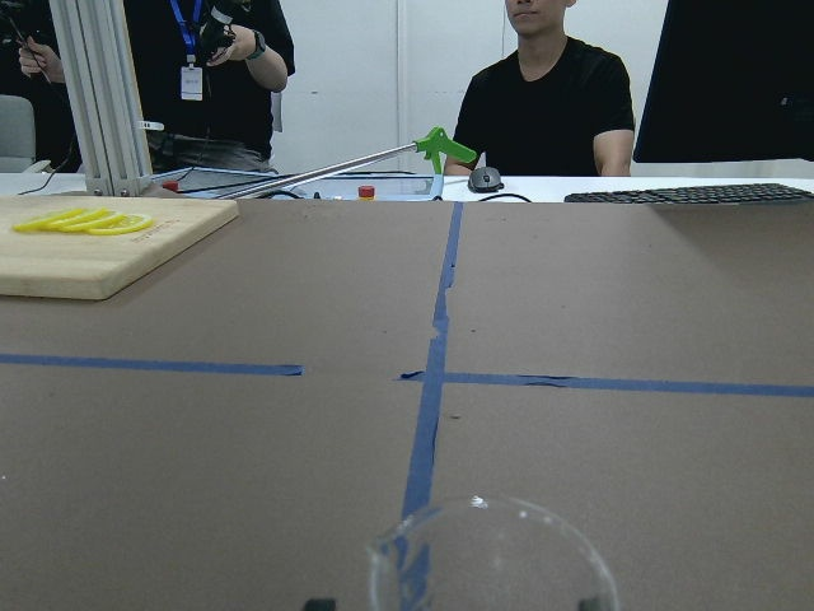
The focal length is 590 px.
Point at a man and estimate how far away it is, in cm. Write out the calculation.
Location: (547, 111)
Endpoints: (468, 87), (628, 87)
Size in the image = 628 - 468 = 160 px
Physical size ~ 44.0 cm
Depth = focal length * physical size / size in the image = 590 * 44.0 / 160 = 162.2 cm
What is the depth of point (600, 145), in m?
1.55
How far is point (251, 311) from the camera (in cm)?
39.9
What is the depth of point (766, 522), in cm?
21.7
